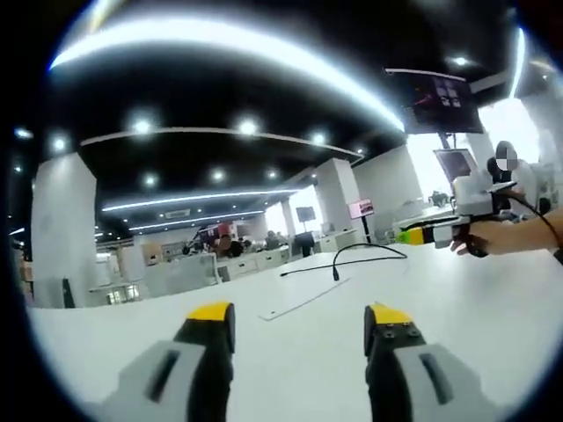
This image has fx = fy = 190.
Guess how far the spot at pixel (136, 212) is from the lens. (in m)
I'd estimate 4.037 meters.
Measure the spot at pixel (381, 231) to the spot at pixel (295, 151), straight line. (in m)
Somewhere around 2.614 meters.
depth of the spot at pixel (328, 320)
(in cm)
About 29.7 centimeters.
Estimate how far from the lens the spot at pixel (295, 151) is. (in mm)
It's 4177 millimeters away.
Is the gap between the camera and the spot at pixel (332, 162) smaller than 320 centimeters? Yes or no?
No.
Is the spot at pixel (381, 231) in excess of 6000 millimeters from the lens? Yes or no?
No.
